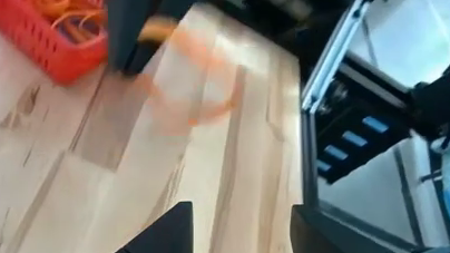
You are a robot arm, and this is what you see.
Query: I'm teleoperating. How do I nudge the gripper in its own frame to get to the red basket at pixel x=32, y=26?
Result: 0.139 m to the left, 0.059 m up, 0.183 m forward
